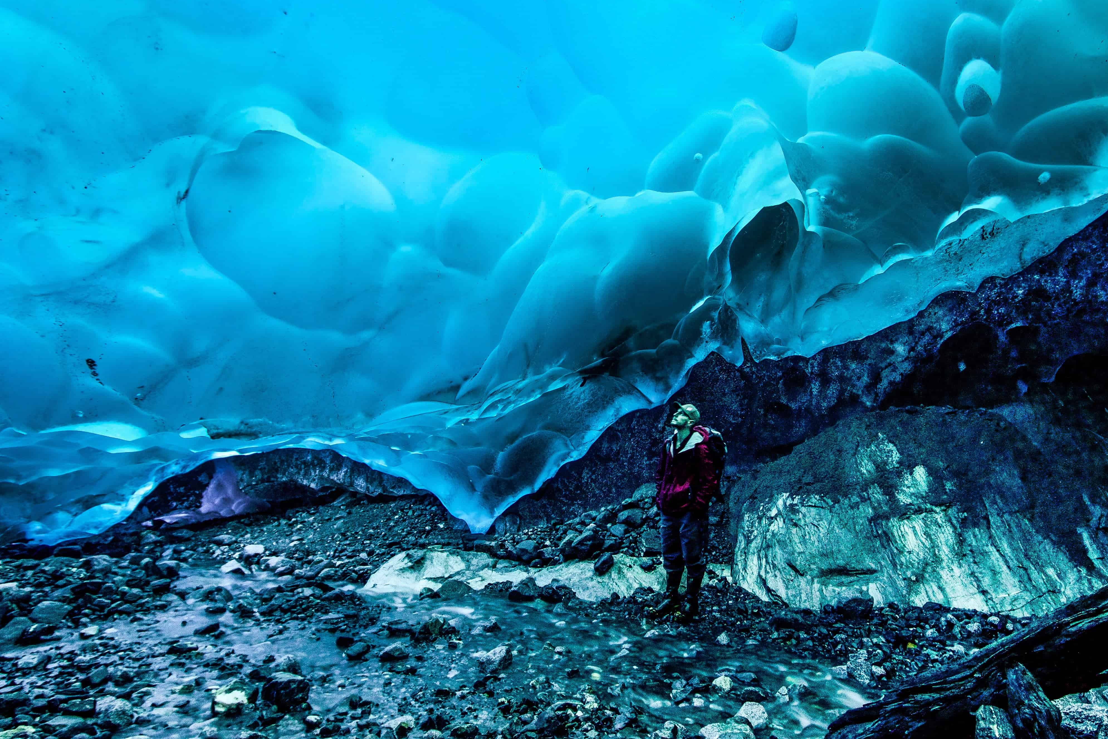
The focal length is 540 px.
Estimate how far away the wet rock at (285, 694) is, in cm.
254.9
